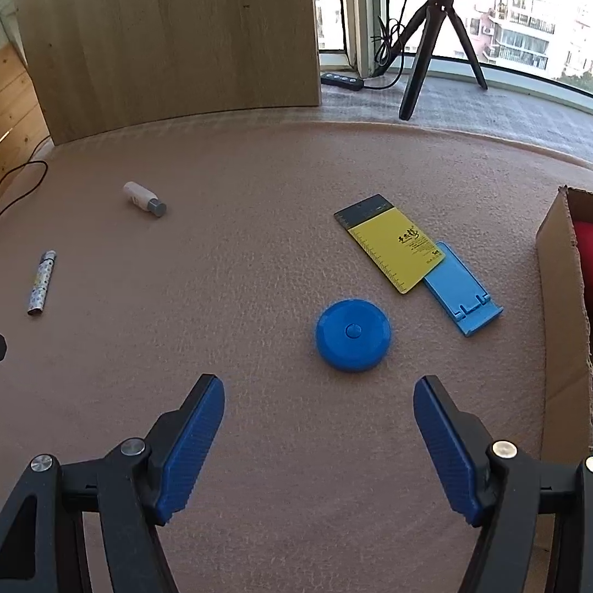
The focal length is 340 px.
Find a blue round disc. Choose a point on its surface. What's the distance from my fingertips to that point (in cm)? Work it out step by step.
Where the fingertips would meet: pixel (320, 385), depth ~ 12.9 cm
Blue round disc: pixel (353, 333), depth ~ 21.9 cm
Ahead = object depth - fingertip depth = 21.9 - 12.9 = 9.0 cm
Right of the fingertips ~ 2.2 cm
Down from the fingertips ~ -1.0 cm
Distance = sqrt(ahead**2 + right**2 + down**2) = sqrt(9.0**2 + 2.2**2 + (-1.0)**2) = 9.3 cm
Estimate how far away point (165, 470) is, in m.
0.066
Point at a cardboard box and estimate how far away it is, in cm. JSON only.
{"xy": [574, 340], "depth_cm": 16.2}
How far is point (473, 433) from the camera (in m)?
0.079
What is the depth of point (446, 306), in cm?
23.3
